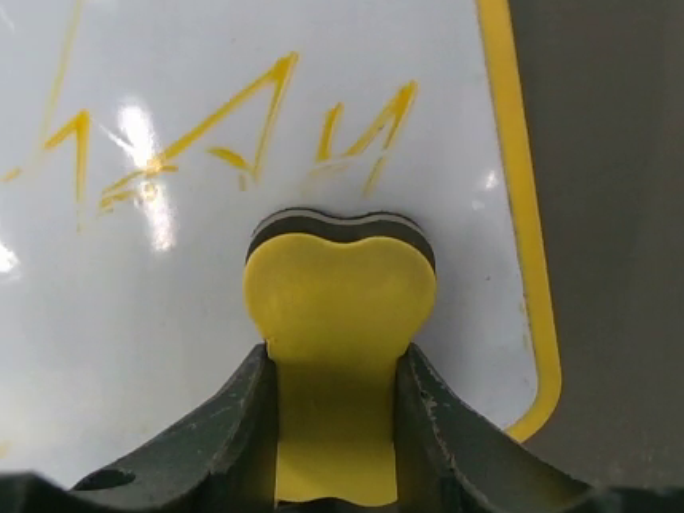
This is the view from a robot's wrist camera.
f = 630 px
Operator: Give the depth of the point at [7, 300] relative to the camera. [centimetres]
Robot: 14.9
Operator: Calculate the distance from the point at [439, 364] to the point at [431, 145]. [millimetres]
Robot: 55
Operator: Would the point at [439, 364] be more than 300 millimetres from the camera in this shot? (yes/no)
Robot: No.
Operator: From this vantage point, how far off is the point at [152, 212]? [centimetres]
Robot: 14.1
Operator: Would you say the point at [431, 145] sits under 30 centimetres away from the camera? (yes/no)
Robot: Yes.
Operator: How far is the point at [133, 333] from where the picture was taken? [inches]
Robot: 6.1
